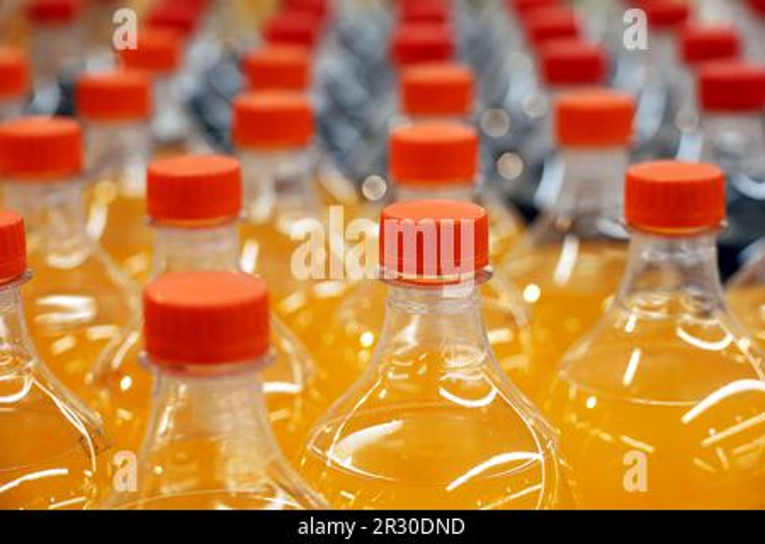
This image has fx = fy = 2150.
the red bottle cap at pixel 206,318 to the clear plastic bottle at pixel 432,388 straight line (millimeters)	111
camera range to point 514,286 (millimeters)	788
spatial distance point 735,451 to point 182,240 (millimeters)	181
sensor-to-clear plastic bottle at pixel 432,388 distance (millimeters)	609
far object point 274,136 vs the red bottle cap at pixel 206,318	point 274,136
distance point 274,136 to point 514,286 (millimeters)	104
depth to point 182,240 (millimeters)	669
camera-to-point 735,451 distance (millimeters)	647
